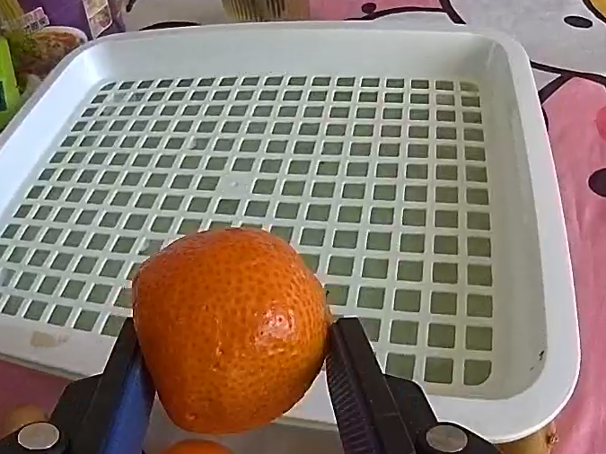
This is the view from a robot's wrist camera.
(1) Someone sees this photo reflected in a mirror. Which half, right or left, should they look at to find the part of the white slotted tray at (x=397, y=156)? Return JSON.
Solution: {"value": "left"}
(2) Which side of the frame, left or right, is free of the white slotted tray at (x=397, y=156)? Return JSON.
Solution: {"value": "left"}
